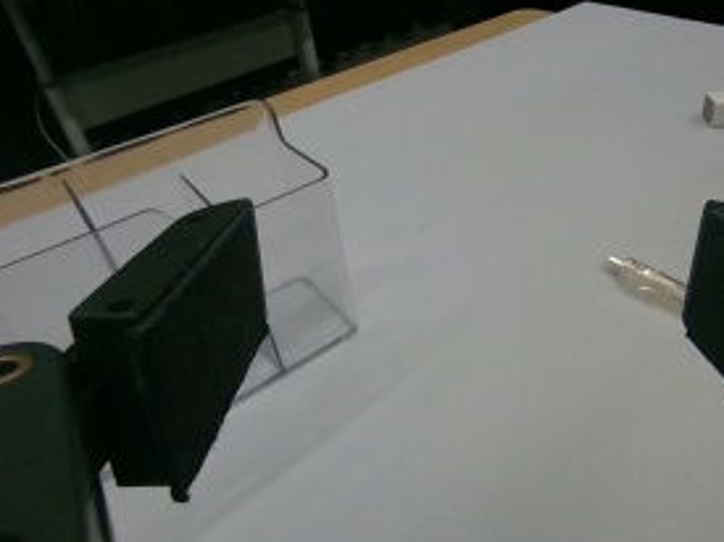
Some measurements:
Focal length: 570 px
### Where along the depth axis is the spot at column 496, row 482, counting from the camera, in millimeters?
Approximately 207 mm

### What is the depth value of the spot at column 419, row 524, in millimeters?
Approximately 200 mm

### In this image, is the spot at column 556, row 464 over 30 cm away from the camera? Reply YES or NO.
NO

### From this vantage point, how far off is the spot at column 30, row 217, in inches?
Approximately 9.4 in

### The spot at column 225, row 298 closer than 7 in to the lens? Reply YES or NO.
YES

